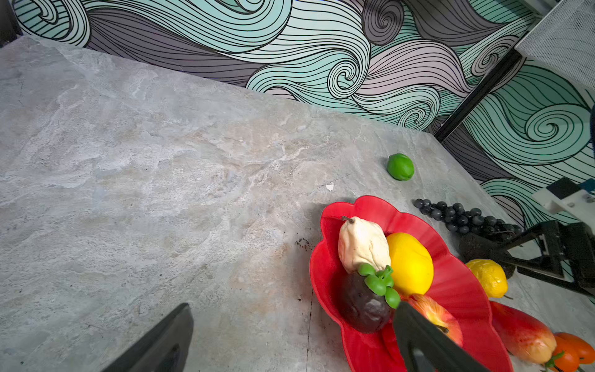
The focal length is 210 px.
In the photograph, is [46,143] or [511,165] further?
[511,165]

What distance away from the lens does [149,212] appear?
0.849 ft

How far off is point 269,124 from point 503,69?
76.3cm

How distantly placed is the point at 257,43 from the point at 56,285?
541 millimetres

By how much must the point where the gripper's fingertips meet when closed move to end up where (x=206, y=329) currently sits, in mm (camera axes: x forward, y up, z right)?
(110, -76, -84)

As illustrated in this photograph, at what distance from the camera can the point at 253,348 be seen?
0.207m

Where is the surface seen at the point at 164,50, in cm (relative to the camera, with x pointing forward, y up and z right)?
(47.7, 30.2, -29.4)

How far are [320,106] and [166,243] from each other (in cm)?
53.2

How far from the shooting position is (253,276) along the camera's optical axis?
0.823 feet

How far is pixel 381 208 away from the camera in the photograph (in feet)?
1.111

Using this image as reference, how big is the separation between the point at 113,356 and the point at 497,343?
15.55 inches

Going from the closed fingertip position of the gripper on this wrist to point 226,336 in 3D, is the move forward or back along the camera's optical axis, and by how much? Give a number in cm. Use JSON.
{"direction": "forward", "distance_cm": 11.2}

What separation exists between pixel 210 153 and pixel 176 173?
67 mm

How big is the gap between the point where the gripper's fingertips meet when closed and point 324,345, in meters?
0.174

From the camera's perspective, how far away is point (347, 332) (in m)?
0.207

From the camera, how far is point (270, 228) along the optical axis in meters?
0.301

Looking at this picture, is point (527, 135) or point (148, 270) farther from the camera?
point (527, 135)

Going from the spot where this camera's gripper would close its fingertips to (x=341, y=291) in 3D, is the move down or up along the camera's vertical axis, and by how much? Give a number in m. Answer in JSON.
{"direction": "down", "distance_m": 0.055}

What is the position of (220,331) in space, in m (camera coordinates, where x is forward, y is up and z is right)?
(0.206, -0.129, -0.072)

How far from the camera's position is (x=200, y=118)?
1.323 ft

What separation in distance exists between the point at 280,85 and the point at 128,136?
1.308 ft

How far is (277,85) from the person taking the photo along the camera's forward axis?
1.919 feet

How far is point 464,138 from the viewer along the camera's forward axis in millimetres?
754

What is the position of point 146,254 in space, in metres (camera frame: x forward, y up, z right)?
(0.228, -0.065, -0.160)

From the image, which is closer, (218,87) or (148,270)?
(148,270)

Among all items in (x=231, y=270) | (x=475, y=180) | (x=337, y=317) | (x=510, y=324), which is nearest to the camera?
(x=337, y=317)

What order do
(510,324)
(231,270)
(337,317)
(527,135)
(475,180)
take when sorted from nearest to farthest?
1. (337,317)
2. (231,270)
3. (510,324)
4. (527,135)
5. (475,180)
